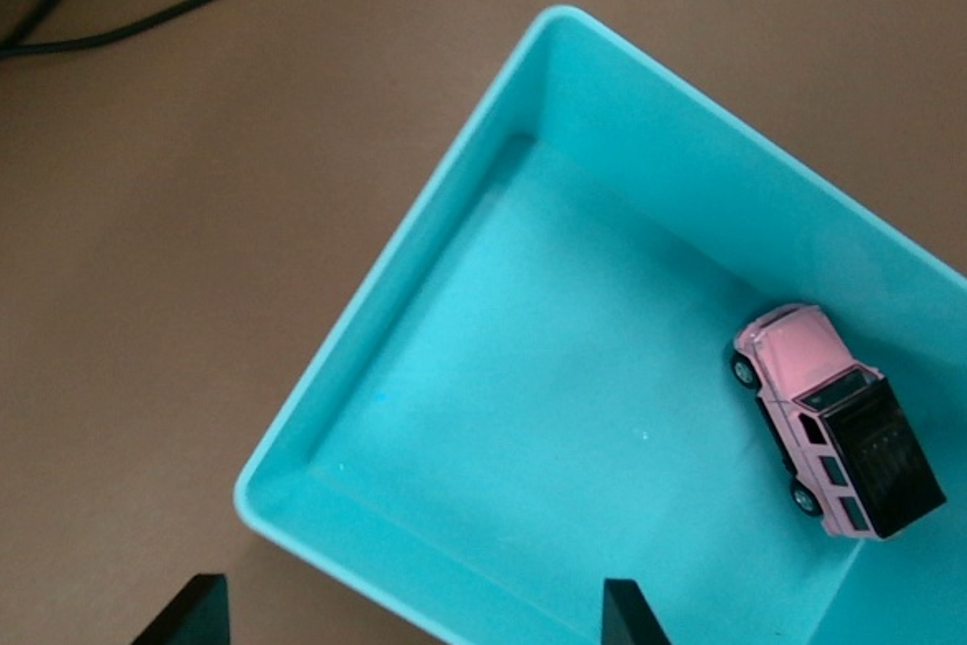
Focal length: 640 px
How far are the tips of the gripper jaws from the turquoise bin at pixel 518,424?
6.1in.
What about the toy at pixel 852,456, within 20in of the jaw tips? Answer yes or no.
Yes.
